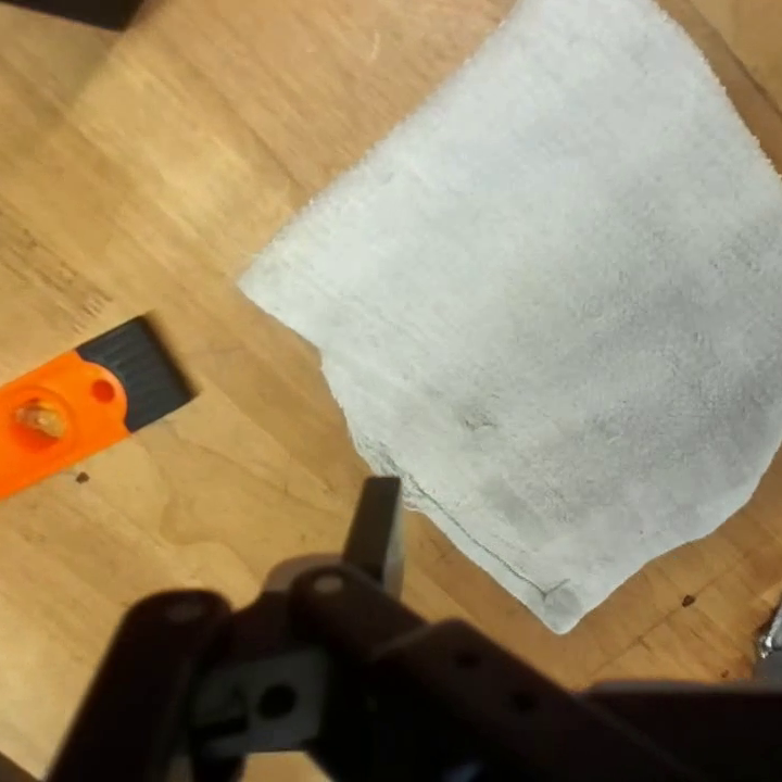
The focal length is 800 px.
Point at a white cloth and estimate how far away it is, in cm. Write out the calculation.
Location: (554, 284)
Edge pixels: (404, 122), (755, 486)
Size in pixels = √((755 − 404)² + (486 − 122)²) = 506 px
Real size ≈ 18.2 cm
Distance = focal length × real size ÷ size in pixels = 800 × 18.2 ÷ 506 = 28.8 cm
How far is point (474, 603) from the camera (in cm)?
35.3
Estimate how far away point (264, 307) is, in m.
0.289
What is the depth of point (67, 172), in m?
0.304
